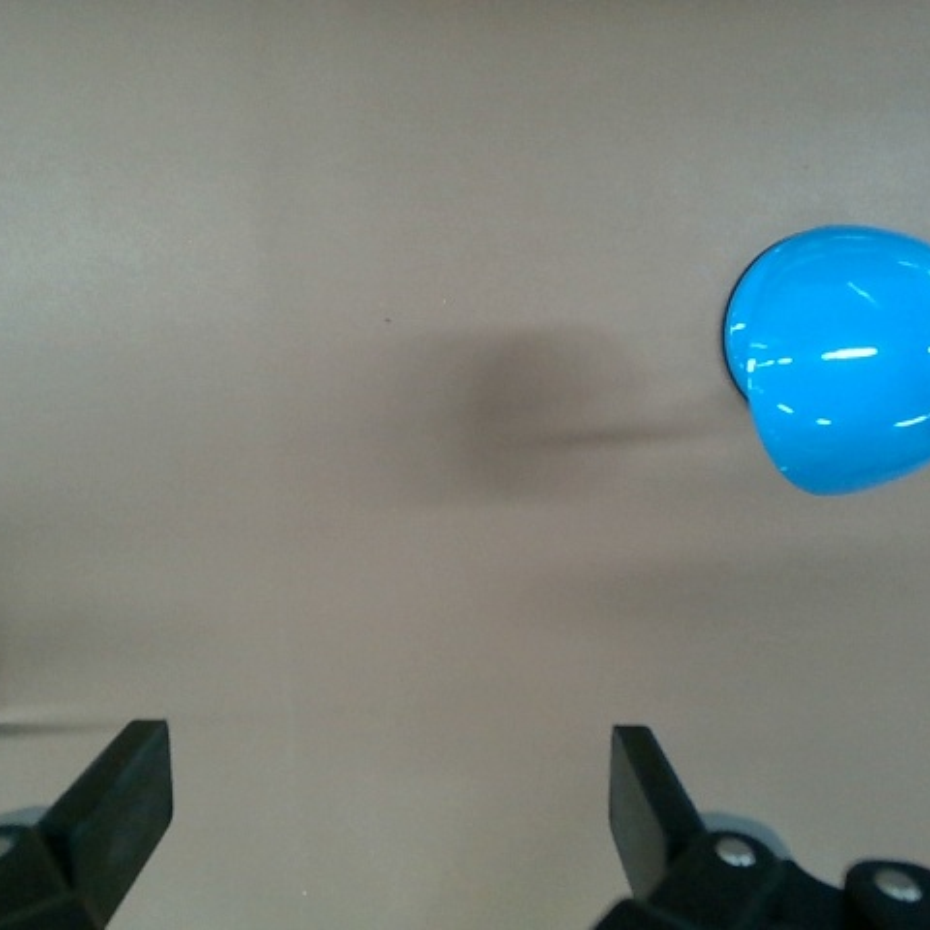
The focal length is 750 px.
Q: Relative to the gripper, is the blue lamp @ [870, 349] on the left?
A: no
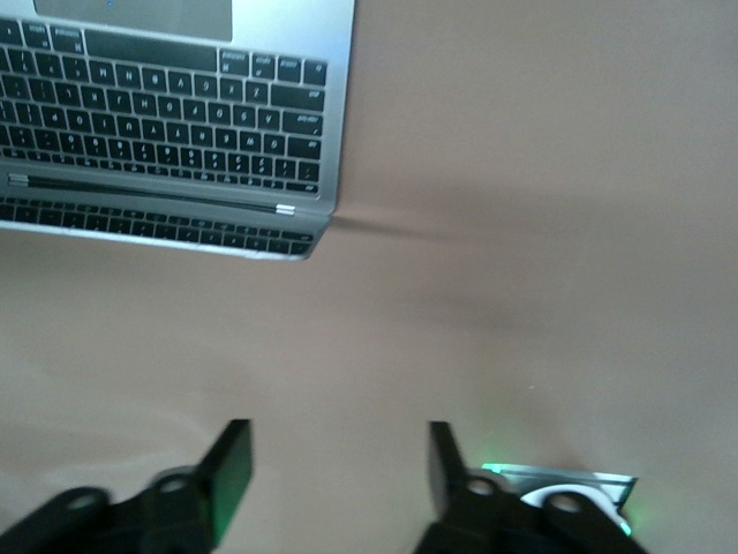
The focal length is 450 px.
Q: Relative to the gripper, is the laptop @ [173, 124] on the left?
A: yes
